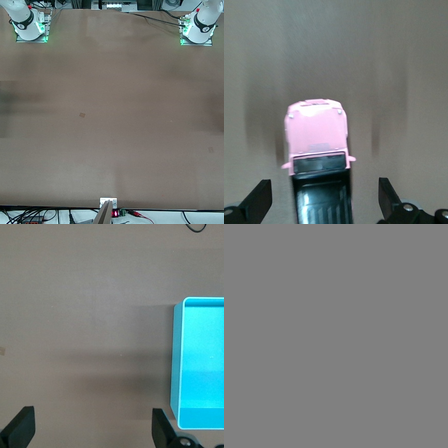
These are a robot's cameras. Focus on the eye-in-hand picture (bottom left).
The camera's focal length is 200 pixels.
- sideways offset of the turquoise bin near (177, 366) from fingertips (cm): right 19
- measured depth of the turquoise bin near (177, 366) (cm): 51
